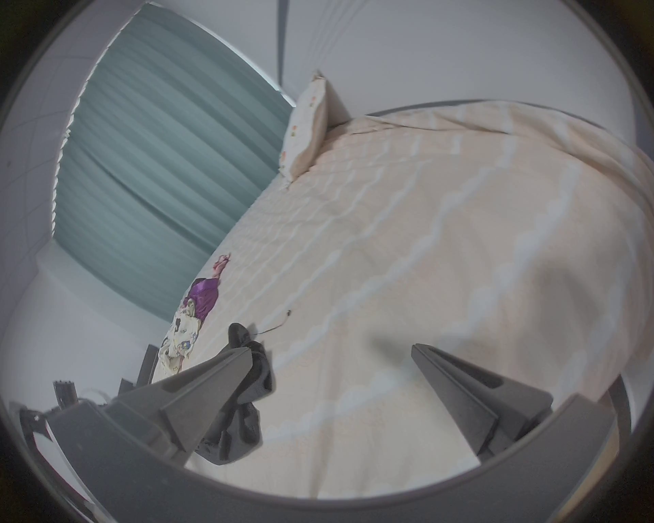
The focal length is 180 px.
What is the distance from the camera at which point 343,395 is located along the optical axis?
0.396 feet

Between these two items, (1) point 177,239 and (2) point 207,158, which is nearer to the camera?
(2) point 207,158

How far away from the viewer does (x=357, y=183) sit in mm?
296

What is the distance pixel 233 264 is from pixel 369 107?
0.673 metres

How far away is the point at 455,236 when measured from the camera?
0.127 meters

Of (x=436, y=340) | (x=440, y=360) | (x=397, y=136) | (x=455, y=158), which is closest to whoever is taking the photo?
(x=440, y=360)

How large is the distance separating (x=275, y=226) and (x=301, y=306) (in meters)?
0.317

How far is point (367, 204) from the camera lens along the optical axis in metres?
0.243

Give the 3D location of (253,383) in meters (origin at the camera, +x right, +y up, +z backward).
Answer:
(-0.089, -0.147, -0.180)

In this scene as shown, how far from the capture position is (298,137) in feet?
1.784

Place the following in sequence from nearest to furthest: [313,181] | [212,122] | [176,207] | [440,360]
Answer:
[440,360] < [313,181] < [212,122] < [176,207]

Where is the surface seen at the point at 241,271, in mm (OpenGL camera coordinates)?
(-241, -26, -471)

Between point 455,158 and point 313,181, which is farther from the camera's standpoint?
point 313,181

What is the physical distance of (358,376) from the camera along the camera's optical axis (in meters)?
0.123

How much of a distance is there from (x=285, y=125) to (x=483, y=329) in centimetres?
176.7

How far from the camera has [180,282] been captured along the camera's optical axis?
182.6 centimetres

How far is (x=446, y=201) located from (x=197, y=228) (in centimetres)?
203.5

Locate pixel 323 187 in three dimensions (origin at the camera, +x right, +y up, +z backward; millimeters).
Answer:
(-7, 175, -396)

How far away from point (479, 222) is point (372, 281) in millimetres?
109

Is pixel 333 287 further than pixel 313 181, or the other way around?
pixel 313 181

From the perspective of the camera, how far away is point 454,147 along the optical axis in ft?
0.571

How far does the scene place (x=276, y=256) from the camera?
35.8cm

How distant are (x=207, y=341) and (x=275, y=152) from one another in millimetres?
1551
